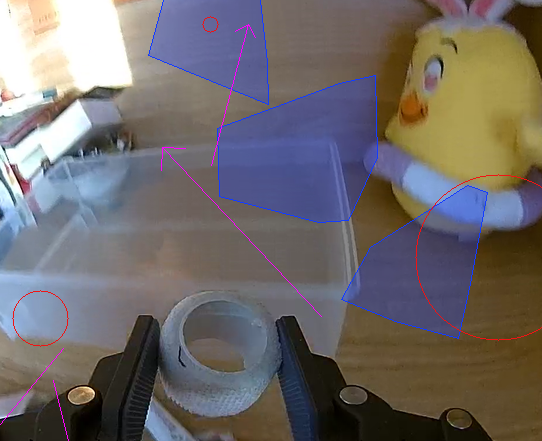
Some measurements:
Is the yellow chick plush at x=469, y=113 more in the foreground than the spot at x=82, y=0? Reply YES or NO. YES
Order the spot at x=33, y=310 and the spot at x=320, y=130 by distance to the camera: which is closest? the spot at x=33, y=310
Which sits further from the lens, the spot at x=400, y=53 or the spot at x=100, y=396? the spot at x=400, y=53
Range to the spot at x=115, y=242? 12.4in
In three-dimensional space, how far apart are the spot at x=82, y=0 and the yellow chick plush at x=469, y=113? 15.4in
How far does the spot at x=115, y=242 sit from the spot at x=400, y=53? 13.2in
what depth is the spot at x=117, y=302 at 7.1in
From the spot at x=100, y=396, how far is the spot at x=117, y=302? 4.6in
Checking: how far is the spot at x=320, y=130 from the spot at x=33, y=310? 12.7in
